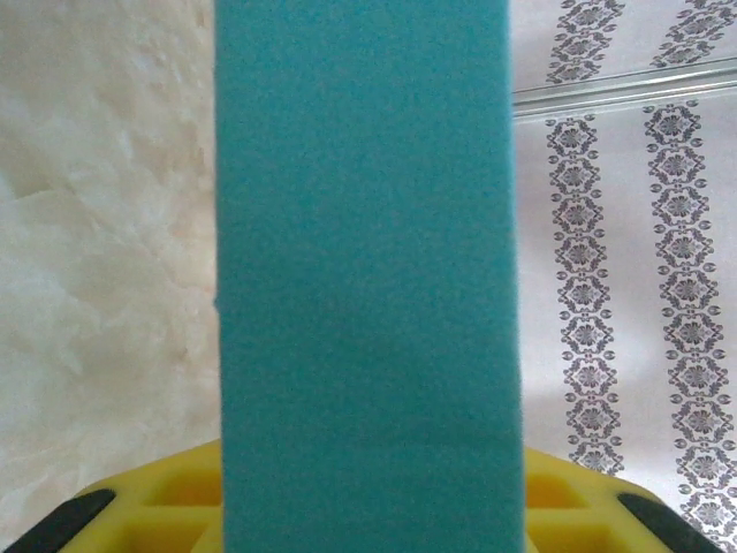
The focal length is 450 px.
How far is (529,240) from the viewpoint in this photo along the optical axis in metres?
0.689

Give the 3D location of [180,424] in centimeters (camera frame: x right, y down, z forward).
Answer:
(-12.2, 9.7, 30.5)

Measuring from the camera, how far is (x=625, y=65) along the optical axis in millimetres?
617

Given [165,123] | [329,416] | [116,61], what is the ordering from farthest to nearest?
[165,123] > [116,61] > [329,416]

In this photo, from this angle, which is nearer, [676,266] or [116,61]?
[116,61]

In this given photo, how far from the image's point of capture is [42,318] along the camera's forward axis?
0.214m

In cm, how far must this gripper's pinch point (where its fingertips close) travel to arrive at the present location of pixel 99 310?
21.0

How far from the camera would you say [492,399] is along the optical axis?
52 millimetres

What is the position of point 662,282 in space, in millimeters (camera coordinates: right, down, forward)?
(423, 4, 629)

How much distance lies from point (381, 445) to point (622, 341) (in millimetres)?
694

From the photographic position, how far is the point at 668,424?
0.608m

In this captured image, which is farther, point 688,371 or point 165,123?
point 688,371

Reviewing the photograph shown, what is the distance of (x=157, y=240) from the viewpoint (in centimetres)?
29.3

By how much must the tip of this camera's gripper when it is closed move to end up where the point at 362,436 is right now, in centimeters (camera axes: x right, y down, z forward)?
(-0.1, -1.6, -4.2)

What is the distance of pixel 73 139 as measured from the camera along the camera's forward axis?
0.235m

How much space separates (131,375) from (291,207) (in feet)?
0.844

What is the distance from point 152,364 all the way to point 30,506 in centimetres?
9.5

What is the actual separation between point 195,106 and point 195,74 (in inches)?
0.97

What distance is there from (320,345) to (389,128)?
2.6cm

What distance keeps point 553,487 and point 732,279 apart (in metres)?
0.712

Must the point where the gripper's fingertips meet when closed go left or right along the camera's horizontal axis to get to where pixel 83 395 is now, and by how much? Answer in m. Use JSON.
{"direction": "left", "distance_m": 0.145}

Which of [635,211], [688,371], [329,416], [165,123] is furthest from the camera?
[635,211]

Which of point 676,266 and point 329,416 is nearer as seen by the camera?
point 329,416

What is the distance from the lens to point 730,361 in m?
0.594

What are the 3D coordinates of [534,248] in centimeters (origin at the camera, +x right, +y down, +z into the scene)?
(26.4, -4.9, 68.5)

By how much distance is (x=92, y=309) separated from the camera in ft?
0.793

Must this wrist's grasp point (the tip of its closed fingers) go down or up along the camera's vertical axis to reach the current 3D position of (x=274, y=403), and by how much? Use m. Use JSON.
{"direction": "up", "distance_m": 0.020}
